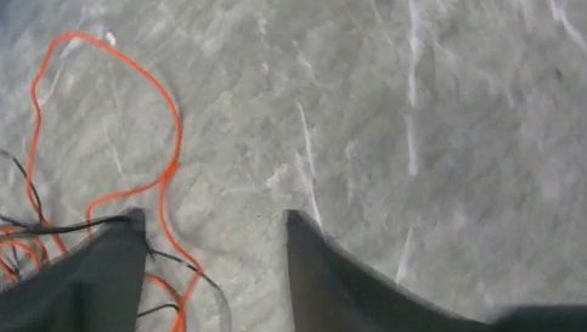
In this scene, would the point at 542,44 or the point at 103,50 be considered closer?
the point at 542,44

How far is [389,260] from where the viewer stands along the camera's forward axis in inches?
9.15

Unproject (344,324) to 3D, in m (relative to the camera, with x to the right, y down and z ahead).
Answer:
(0.008, 0.026, 0.088)

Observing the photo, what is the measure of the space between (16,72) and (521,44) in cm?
24.0

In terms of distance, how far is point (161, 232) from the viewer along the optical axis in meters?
0.247

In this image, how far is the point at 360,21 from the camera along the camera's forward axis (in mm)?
235

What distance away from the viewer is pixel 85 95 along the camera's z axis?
253 millimetres

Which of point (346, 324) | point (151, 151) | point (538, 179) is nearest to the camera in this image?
point (346, 324)

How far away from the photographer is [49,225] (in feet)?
0.839

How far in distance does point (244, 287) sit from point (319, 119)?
83mm

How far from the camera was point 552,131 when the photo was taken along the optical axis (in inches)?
8.81

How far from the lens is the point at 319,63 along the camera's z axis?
237 millimetres

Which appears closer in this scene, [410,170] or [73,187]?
[410,170]

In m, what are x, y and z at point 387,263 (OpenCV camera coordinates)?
(0.039, 0.041, 0.232)

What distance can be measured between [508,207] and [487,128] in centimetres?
3.3

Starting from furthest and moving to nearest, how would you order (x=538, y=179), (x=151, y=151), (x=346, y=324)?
(x=151, y=151), (x=538, y=179), (x=346, y=324)

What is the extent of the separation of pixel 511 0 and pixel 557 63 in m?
0.032

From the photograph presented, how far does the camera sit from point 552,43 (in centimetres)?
22.4

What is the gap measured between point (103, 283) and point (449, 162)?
0.527 feet

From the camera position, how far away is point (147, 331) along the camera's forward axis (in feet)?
0.813

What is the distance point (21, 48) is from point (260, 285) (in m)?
0.172

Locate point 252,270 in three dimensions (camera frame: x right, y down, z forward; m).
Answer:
(-0.019, 0.047, 0.241)
